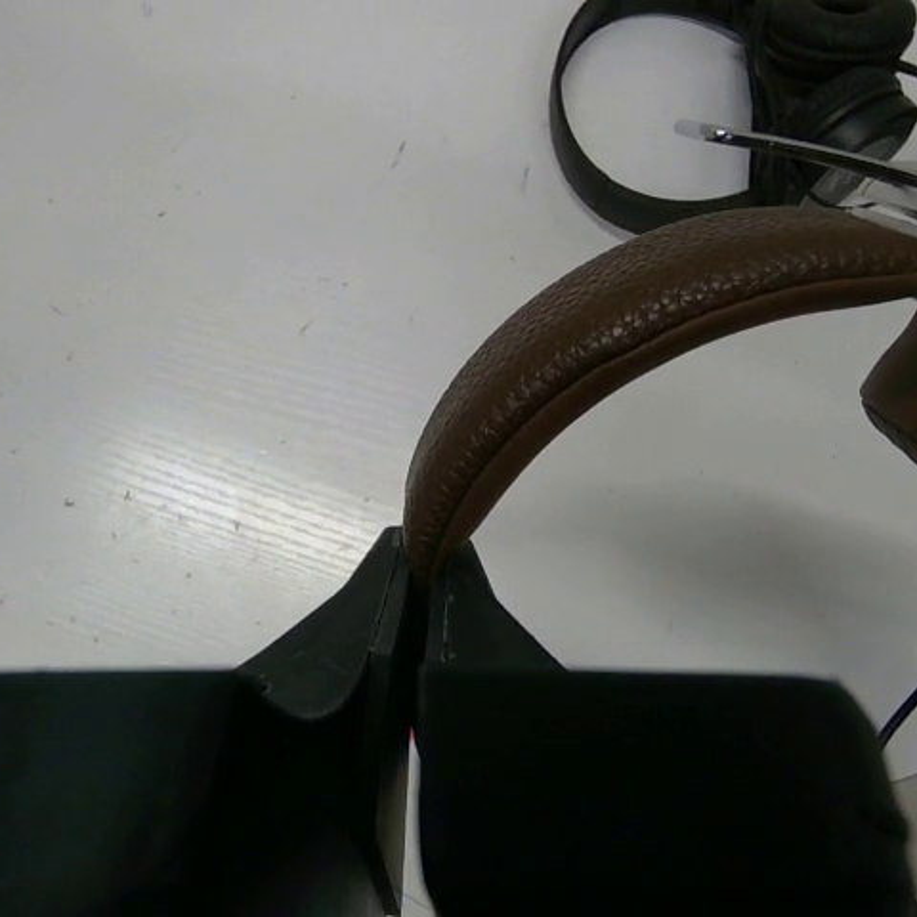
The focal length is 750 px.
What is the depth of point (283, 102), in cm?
37.6
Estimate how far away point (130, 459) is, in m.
0.337
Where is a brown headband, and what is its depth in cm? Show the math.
Location: (698, 281)
Opposite edges: (409, 474), (862, 220)
Apparent size = sqrt((862 - 409)**2 + (474 - 220)**2) = 519 px
Real size ~ 7.2 cm
Distance = focal length * real size / apparent size = 750 * 7.2 / 519 = 10.4 cm
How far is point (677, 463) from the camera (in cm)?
34.9
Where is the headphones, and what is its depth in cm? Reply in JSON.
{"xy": [826, 62], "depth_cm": 33.8}
